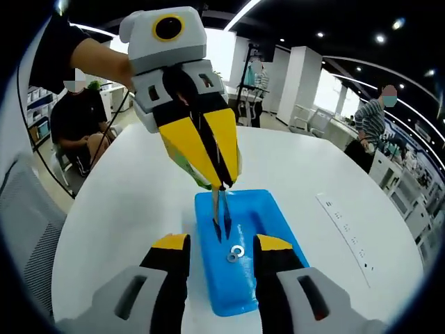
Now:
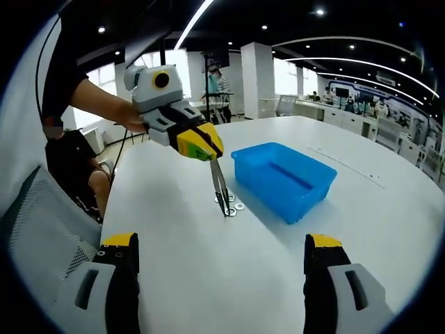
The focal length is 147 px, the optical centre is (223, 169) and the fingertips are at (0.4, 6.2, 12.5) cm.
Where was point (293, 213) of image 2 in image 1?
[227, 309]
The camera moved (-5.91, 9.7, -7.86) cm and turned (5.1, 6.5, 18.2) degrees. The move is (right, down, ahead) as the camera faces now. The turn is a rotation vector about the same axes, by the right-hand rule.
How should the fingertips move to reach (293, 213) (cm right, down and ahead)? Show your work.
In image 1: (227, 309)
Lens distortion: too large to triangulate
Depth ≈ 17.0 cm
Right of the camera ≈ 9.1 cm
Down from the camera ≈ 5.7 cm
Offset = (right, down, depth) − fingertips = (9.1, 5.7, 17.0) − (0.4, 6.2, 12.5) = (8.7, -0.5, 4.5) cm
If I closed now, would that point be between the fingertips? no
